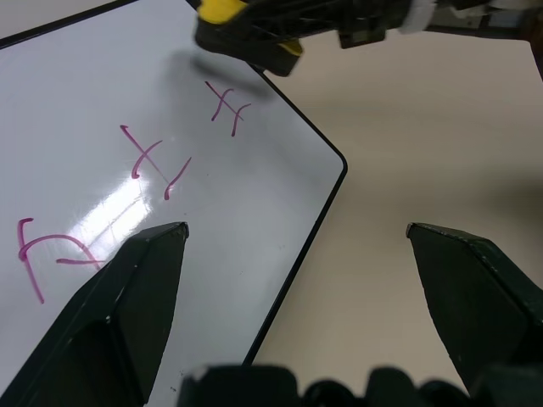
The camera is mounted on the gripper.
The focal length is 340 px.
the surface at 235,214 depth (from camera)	0.203m
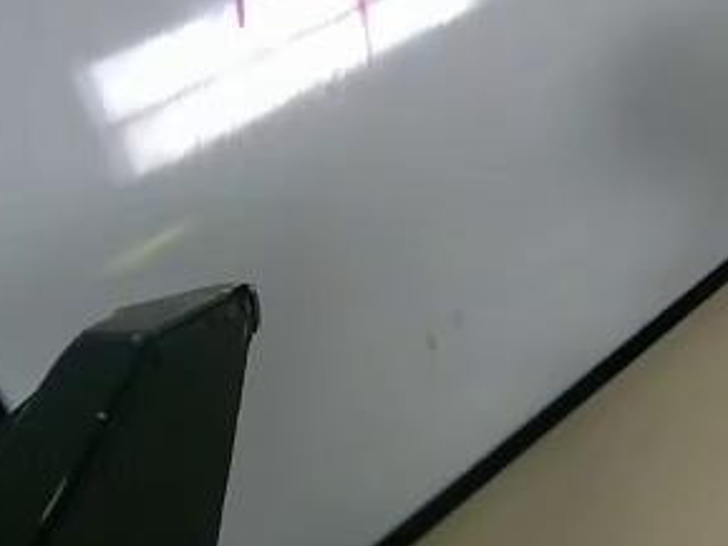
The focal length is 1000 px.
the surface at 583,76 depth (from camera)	0.210m
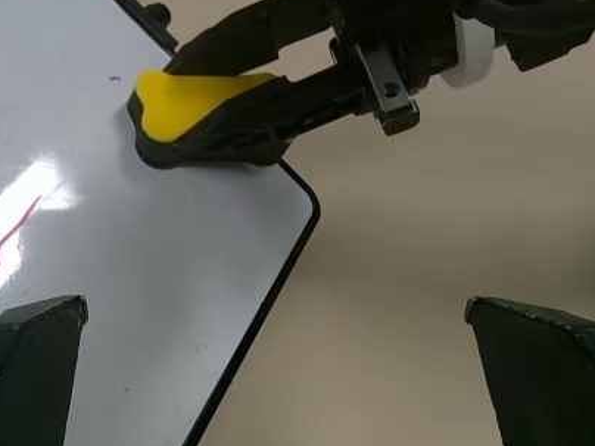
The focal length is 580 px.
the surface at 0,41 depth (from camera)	0.215m
